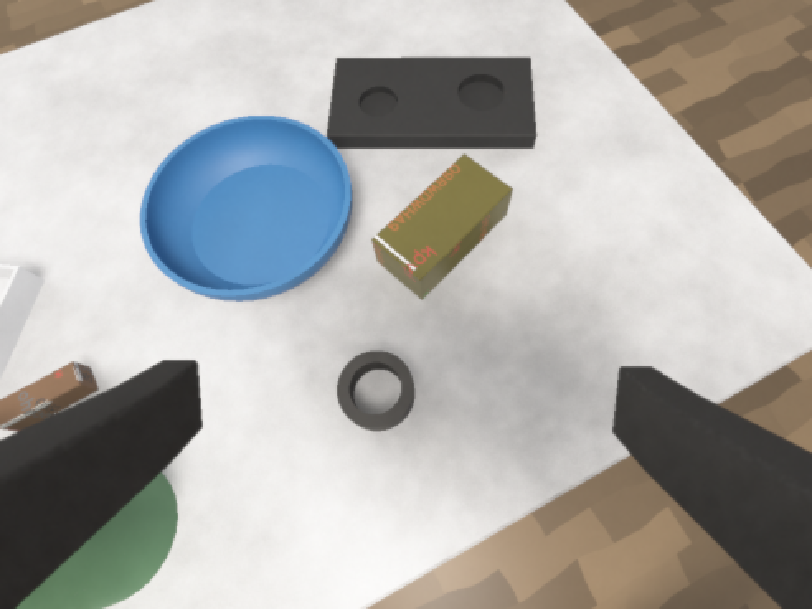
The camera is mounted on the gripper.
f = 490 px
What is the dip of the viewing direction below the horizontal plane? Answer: approximately 69°
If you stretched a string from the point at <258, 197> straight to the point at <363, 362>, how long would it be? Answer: approximately 158 mm
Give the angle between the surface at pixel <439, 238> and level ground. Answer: approximately 0°
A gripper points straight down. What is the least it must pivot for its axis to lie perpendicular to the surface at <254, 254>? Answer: approximately 0°
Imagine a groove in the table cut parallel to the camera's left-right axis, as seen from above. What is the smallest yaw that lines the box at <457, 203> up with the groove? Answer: approximately 46°
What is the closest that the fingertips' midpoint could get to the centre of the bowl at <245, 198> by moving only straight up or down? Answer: approximately 203 mm
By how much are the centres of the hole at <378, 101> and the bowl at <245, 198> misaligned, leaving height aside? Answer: approximately 134 mm
